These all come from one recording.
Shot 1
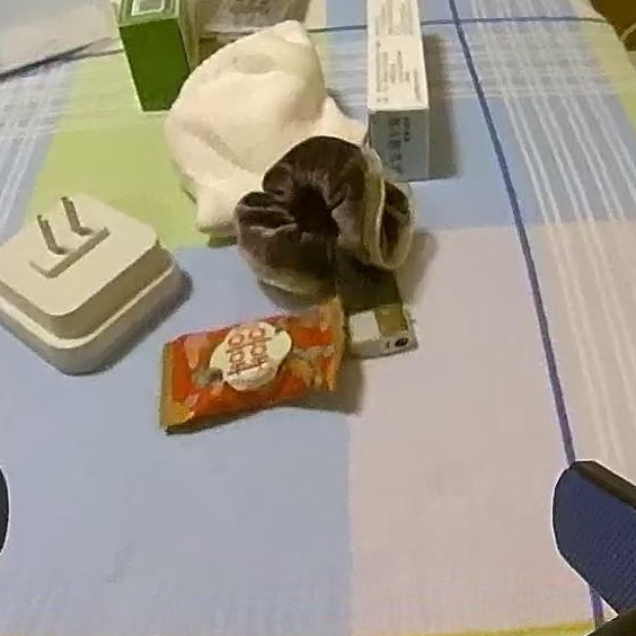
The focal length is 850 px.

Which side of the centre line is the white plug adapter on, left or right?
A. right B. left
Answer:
B
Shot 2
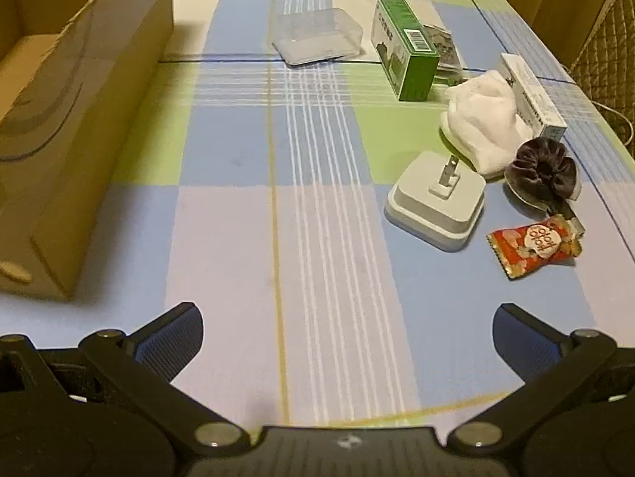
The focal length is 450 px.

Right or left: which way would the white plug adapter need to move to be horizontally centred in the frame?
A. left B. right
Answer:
A
